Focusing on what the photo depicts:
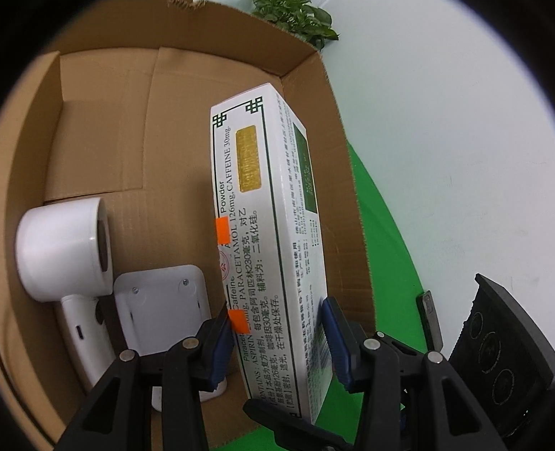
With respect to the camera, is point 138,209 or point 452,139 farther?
point 452,139

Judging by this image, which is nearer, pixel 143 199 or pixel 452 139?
pixel 143 199

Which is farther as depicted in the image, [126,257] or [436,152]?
[436,152]

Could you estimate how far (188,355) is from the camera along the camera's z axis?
68mm

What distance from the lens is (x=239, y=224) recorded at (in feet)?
0.32

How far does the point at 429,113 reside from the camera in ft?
1.23

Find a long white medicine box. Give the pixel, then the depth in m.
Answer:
[264, 246], 0.093 m

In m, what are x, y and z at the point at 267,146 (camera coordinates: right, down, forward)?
(-0.004, -0.034, 0.091)

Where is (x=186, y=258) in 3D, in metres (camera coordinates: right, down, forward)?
(-0.068, 0.024, 0.155)

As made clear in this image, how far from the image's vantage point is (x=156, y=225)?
14.6cm

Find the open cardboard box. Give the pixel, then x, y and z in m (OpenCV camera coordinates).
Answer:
(111, 113), at (-0.143, -0.100, 0.132)

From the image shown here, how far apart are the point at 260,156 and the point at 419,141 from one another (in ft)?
1.62

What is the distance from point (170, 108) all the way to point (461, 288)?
0.61 m

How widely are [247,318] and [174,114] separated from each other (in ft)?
0.60

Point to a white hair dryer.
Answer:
(64, 246)

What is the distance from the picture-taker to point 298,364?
8.8 centimetres

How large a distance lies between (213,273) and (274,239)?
9.5 centimetres

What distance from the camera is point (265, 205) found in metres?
0.09

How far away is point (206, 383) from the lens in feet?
0.20

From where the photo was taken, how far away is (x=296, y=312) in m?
0.09
